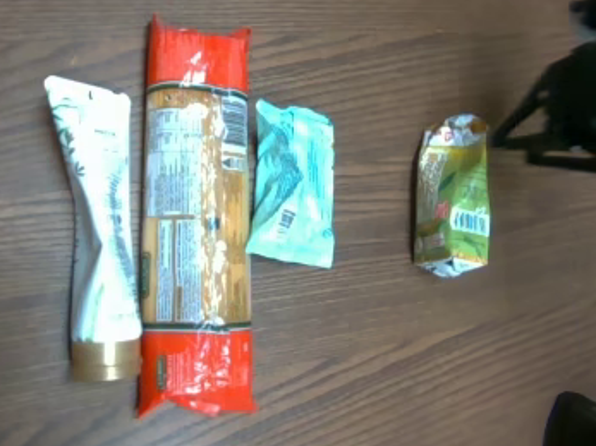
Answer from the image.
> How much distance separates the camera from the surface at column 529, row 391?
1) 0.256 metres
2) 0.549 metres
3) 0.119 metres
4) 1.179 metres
2
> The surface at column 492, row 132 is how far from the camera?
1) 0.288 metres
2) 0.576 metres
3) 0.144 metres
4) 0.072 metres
2
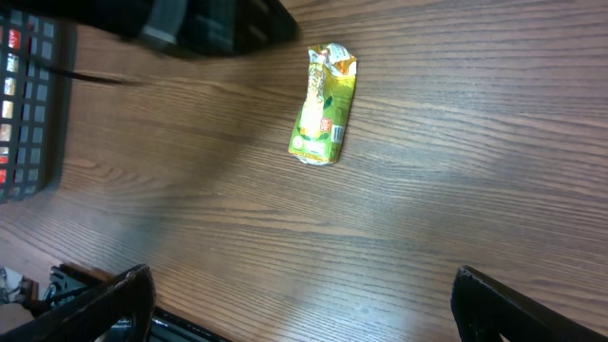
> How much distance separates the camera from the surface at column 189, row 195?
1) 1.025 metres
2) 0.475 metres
2
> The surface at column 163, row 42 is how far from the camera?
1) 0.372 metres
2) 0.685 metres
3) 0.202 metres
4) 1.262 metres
3
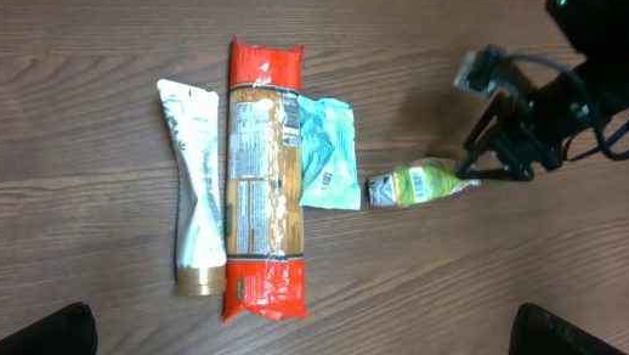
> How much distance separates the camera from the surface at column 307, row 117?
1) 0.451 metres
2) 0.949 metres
1
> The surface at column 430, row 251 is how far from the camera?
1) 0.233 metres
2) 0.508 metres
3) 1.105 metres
2
